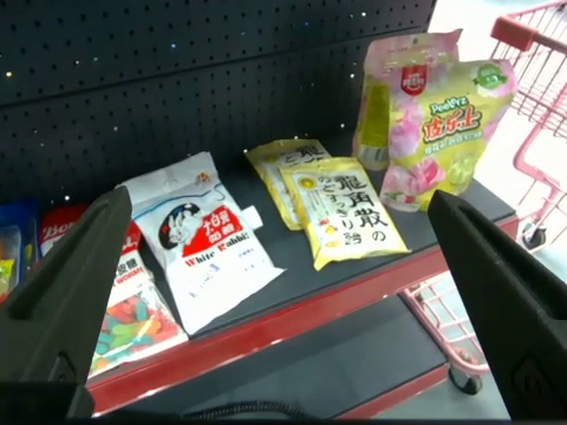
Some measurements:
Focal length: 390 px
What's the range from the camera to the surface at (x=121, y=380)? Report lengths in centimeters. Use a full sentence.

The surface at (x=121, y=380) sits 39.9 cm from the camera.

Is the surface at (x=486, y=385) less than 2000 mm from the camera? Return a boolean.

true

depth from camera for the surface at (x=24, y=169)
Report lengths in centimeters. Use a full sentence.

From the lens, the surface at (x=24, y=169) is about 50.6 cm away.

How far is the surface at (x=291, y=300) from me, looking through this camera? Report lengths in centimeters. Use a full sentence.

The surface at (x=291, y=300) appears at a camera distance of 47.5 cm.

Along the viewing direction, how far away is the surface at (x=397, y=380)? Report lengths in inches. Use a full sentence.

The surface at (x=397, y=380) is at a depth of 32.6 in.

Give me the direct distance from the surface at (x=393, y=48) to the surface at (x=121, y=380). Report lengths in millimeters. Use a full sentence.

A straight line from the surface at (x=393, y=48) to the surface at (x=121, y=380) would be 537 mm long.

